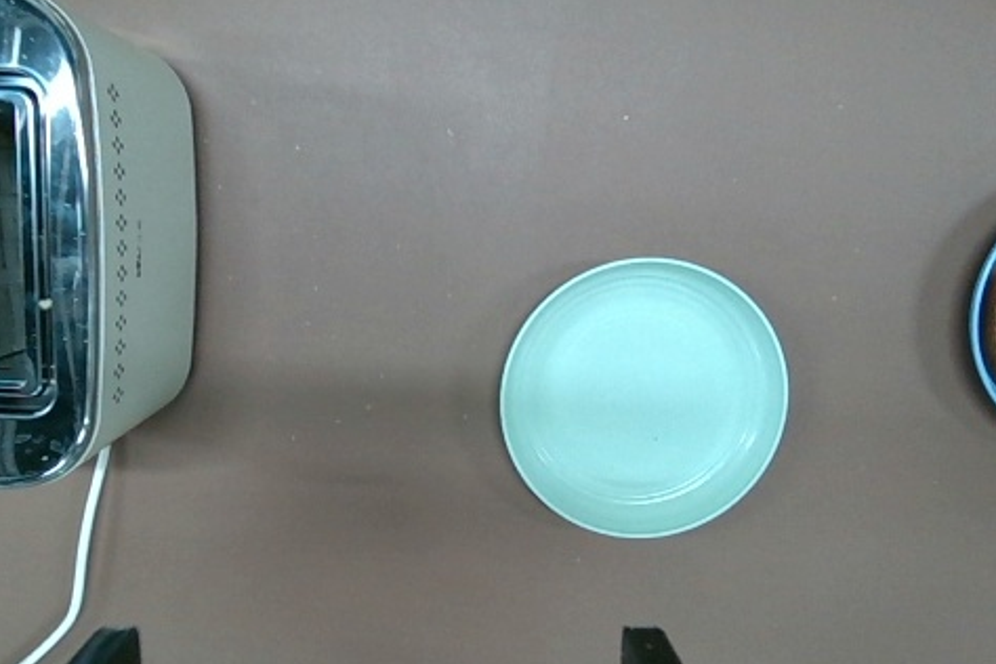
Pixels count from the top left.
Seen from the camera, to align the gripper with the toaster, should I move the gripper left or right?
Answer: Left.
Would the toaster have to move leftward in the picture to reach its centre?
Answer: No.
